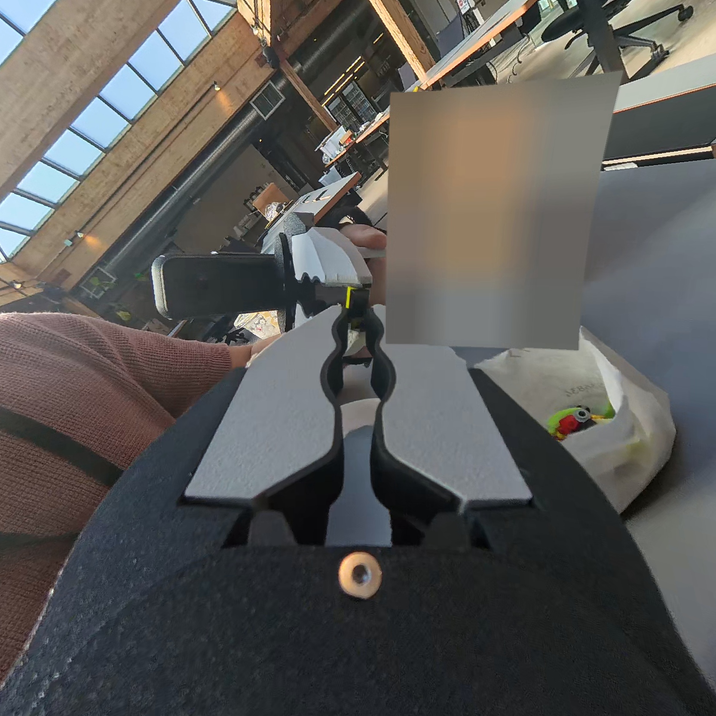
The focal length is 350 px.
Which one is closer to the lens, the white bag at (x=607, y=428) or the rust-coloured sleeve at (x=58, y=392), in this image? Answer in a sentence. Depth-wise, of the white bag at (x=607, y=428) and the rust-coloured sleeve at (x=58, y=392), the nearer is the white bag.
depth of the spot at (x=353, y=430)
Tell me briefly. The scene depth at the spot at (x=353, y=430) is 378 mm.
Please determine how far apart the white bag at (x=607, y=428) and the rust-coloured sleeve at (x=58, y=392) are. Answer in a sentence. The direct distance between the white bag at (x=607, y=428) and the rust-coloured sleeve at (x=58, y=392) works out to 399 mm.
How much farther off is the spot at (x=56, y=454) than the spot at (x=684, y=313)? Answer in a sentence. The offset in depth of the spot at (x=56, y=454) relative to the spot at (x=684, y=313) is 72 mm.
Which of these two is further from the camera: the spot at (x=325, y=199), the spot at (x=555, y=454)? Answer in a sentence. Looking at the spot at (x=325, y=199) and the spot at (x=555, y=454), the one further back is the spot at (x=325, y=199).
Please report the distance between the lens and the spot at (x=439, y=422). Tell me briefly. The depth of the spot at (x=439, y=422) is 80 mm.
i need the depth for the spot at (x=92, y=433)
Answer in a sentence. Relative to the camera, the spot at (x=92, y=433) sits at a depth of 312 mm.
